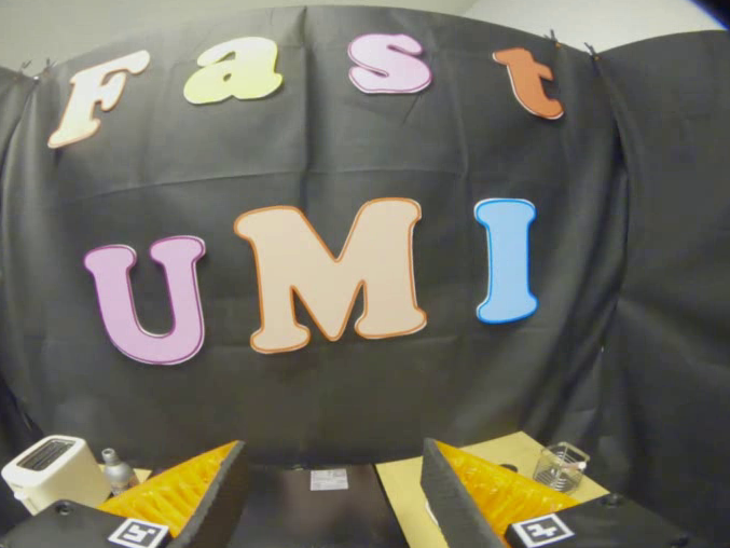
camera to point column 121, row 211 distance pls
(in cm) Round it.
61

Which of these two is further from the camera: point column 259, row 375, point column 155, row 519?
point column 259, row 375

What's the camera depth reading for point column 244, row 298 in cm? Round it.
65

How far is point column 238, row 272 from me, looking through this camera in cm? Round it.
65

What distance is point column 302, row 430 from the camera at in cm? Round it.
68

What is the true 3D distance from point column 259, row 375 to point column 155, row 519 in cm? Round it.
64

Say the depth of point column 295, row 383. (in cm) Round it.
67

